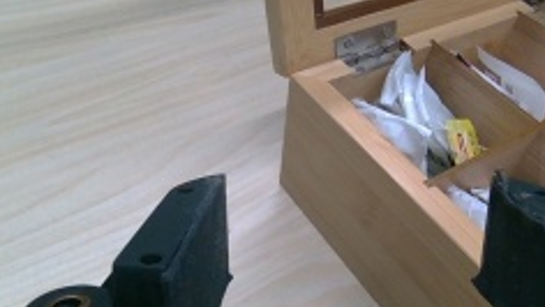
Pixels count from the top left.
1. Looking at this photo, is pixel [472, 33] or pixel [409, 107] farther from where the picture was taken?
Pixel [472, 33].
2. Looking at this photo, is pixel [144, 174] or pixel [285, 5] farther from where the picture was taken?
Pixel [144, 174].
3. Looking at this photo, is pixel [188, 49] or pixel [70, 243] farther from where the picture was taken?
Pixel [188, 49].
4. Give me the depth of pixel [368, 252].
21.9 cm.
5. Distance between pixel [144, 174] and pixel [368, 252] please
13.0 cm.
